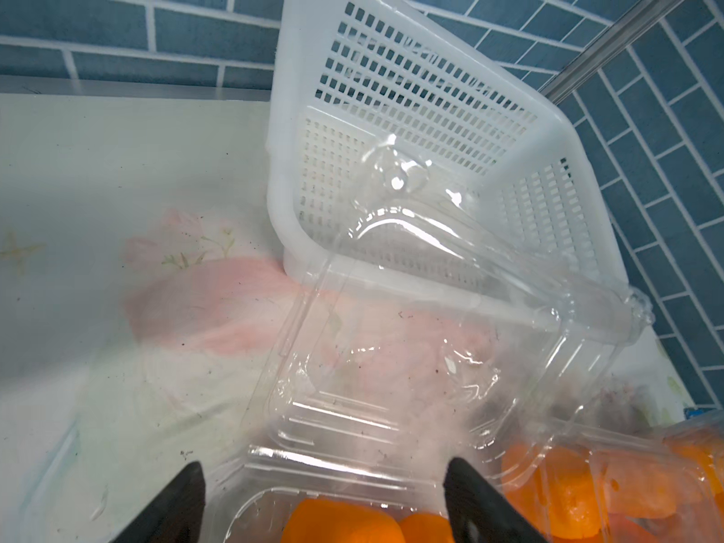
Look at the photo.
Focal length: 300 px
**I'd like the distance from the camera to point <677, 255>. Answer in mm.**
582 mm from the camera.

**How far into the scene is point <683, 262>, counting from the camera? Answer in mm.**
The depth is 578 mm.

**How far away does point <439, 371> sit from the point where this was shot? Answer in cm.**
The depth is 30.7 cm.

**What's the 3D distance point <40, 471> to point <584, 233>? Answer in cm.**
About 50.4 cm, straight-line.

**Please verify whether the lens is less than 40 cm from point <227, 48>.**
Yes.

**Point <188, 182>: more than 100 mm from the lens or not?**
Yes.

